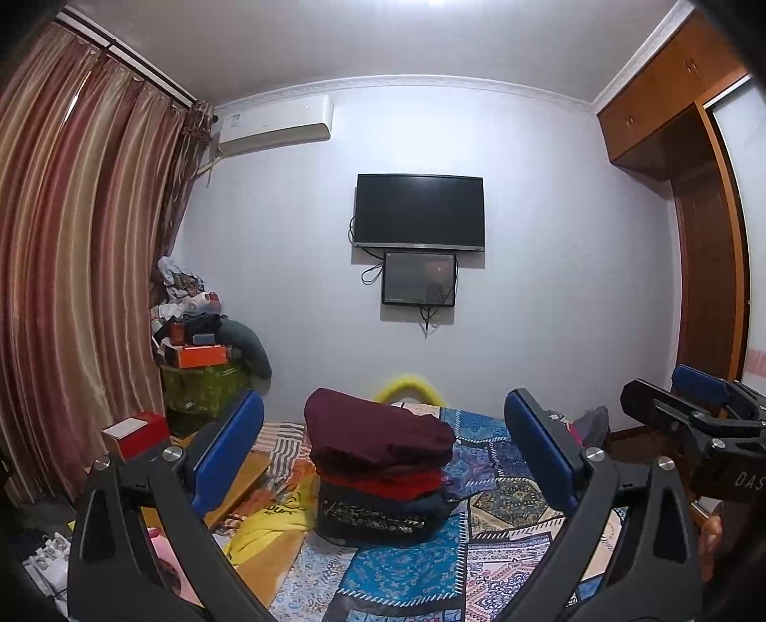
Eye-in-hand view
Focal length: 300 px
1. so where's the dark television relative to the camera? x, y, z please, in meters, axes x right, y down, z forward.
(0.192, -0.530, 1.524)
2. What is the 3D position of the smaller screen relative to the camera, given as x, y, z in meters with axes x right, y down, z forward?
(0.187, -0.160, 1.538)
3. With axes x right, y down, z forward, give the vector in meters that goes from the camera to the air conditioner.
(-0.670, -1.147, 1.487)
